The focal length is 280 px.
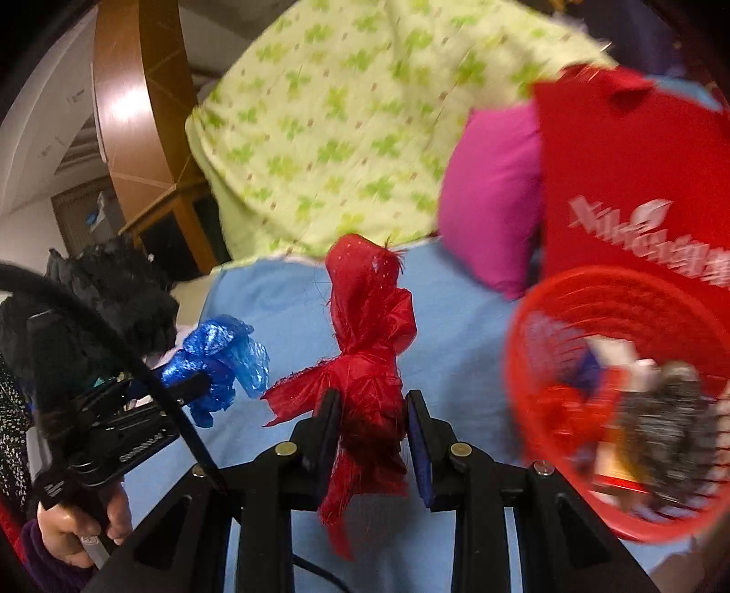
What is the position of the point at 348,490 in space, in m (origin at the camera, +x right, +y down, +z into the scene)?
(-0.009, 0.074, 0.103)

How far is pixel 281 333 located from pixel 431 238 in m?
0.52

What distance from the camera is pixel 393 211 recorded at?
0.83 meters

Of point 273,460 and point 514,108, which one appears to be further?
point 514,108

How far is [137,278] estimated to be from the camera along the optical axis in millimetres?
654

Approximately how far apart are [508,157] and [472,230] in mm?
149

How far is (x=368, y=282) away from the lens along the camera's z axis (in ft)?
0.42

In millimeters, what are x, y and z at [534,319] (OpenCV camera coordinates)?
(120, 1, 174)

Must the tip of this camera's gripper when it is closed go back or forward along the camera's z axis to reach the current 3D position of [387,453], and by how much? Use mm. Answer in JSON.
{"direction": "back", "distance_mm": 29}

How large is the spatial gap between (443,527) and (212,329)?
26.5cm

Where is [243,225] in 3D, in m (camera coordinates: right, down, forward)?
(-0.501, -0.377, 0.992)

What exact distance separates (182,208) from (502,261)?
1.02m

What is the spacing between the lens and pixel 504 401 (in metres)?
0.27

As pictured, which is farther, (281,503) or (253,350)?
(253,350)

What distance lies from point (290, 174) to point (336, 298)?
3.042ft

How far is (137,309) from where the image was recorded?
529mm

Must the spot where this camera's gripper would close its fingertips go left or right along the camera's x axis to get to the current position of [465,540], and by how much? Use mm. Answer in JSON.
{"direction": "right", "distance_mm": 20}

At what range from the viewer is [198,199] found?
0.87 m

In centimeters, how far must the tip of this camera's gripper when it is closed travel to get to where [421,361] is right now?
23.3

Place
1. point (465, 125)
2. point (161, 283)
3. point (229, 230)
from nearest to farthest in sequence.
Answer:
point (465, 125), point (161, 283), point (229, 230)

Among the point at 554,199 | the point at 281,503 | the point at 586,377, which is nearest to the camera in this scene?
the point at 281,503

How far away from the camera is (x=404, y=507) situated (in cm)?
20.6

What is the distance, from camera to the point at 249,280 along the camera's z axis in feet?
2.23

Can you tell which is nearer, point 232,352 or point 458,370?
point 232,352

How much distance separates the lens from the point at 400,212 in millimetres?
822

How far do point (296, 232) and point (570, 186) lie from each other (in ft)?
2.61

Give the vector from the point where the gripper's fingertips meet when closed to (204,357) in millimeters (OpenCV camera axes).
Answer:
(-142, -3, 78)
